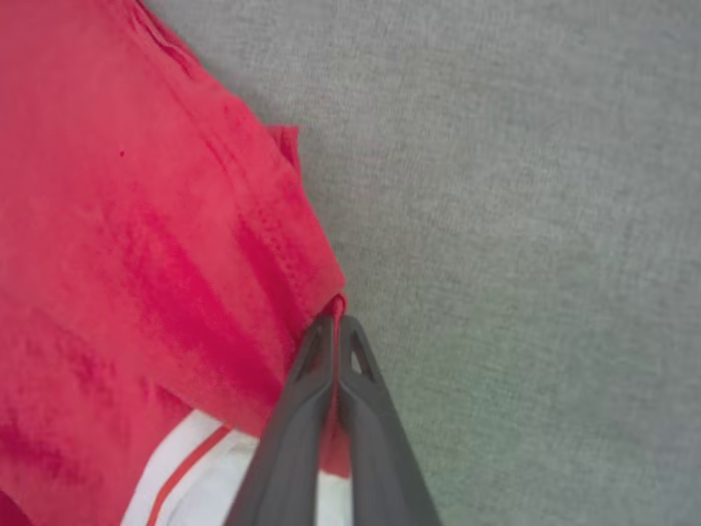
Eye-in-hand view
- How far off is the spot at (231, 107) from whoever took this picture? Round it.
- around 12 centimeters
- How far is the spot at (696, 79) from where the picture was taken? Round it.
- around 13 centimeters
- Where along the depth axis is the spot at (479, 224), counting from the camera? Round it.
- around 13 centimeters
- What's the distance to the spot at (633, 147) from the camera position? Round it.
- around 13 centimeters
- For this image, determine the depth of the spot at (670, 222). Round it.
- around 13 centimeters
- i need the depth for the spot at (681, 210)
Round it.
- around 13 centimeters
